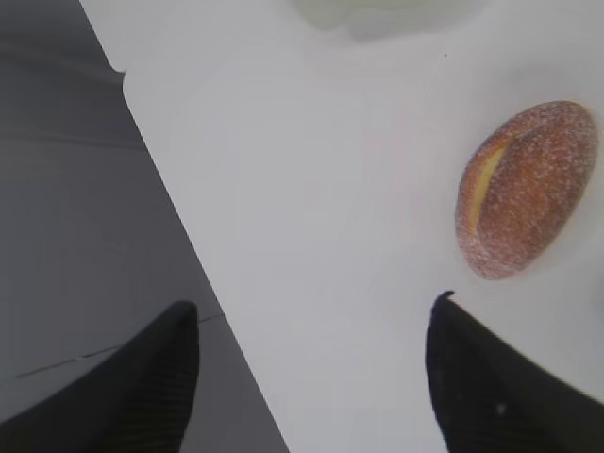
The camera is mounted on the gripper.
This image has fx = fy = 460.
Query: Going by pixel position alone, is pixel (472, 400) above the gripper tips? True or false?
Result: false
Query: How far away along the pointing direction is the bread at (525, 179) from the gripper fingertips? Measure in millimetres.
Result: 143
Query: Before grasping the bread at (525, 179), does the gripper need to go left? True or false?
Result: false
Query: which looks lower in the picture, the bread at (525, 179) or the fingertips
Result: the fingertips
